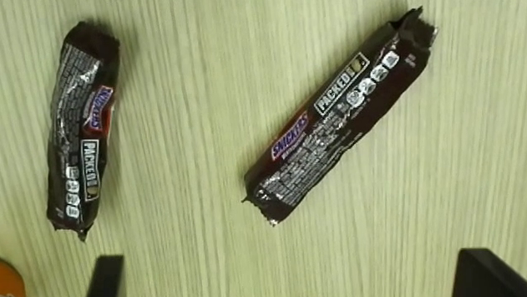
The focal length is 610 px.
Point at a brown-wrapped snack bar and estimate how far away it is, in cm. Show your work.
Position in the image: (357, 95)
Edges: (254, 203), (426, 23)
Span in pixels = √((426 - 254)² + (203 - 23)²) = 249 px
Physical span ≈ 13.3 cm
Distance = focal length · physical span / span in pixels = 610 · 13.3 / 249 = 32.6 cm
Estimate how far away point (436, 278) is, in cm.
40.5
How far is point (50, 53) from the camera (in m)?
0.35
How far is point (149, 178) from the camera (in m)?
0.38
